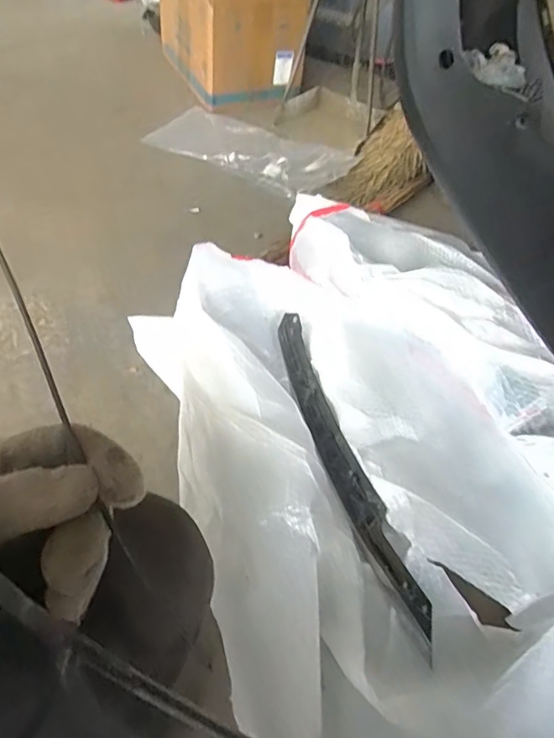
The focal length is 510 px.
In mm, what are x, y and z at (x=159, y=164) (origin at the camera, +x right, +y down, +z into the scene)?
(-336, -582, 1456)

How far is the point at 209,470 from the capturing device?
0.77 m

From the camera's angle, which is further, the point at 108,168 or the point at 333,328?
the point at 108,168

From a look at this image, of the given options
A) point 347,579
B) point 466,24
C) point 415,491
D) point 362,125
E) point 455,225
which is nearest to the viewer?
point 347,579

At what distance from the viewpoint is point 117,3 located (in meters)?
2.25

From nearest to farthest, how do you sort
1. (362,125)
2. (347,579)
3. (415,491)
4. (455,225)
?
(347,579)
(415,491)
(455,225)
(362,125)

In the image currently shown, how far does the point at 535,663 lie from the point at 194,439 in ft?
1.77

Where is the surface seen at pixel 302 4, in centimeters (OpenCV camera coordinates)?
(7.6, -108.5, 152.1)

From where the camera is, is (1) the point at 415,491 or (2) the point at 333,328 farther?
(2) the point at 333,328

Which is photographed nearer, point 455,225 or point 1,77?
point 455,225

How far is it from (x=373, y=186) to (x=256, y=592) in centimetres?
109.7

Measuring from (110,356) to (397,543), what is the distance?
23.52 inches

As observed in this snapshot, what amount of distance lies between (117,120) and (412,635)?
5.275 feet

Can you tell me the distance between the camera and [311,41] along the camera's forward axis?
2.04 meters

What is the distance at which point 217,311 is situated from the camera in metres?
1.02

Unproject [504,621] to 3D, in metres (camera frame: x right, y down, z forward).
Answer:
(0.323, 0.359, 0.725)

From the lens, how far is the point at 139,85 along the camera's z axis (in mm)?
1722

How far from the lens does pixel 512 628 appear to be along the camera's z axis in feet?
2.34

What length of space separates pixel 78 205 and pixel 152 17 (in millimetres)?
1306

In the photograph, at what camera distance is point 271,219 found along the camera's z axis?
1.29 m

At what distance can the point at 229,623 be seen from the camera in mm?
662

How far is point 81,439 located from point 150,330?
635mm

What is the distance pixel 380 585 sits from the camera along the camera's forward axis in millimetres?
730
